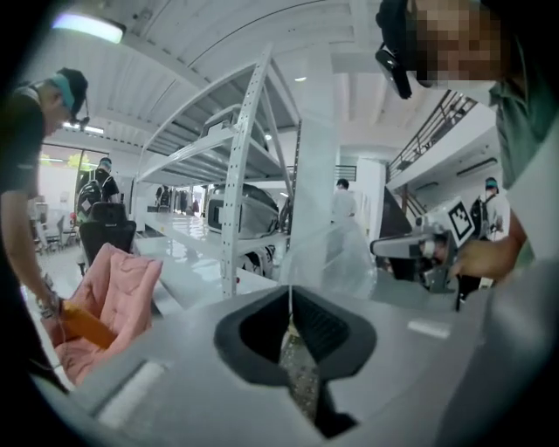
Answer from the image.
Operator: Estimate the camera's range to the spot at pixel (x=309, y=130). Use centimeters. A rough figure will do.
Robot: Roughly 75 centimeters.
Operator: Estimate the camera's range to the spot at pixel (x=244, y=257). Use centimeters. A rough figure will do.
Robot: Roughly 128 centimeters.
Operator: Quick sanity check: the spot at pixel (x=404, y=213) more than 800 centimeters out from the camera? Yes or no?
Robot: No.
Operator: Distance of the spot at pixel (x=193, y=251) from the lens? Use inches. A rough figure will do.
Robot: Roughly 47 inches.
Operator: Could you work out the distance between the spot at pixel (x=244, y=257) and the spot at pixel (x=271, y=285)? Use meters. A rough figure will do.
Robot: Roughly 0.51 meters.
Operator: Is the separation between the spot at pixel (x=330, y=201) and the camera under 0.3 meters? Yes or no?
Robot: No.
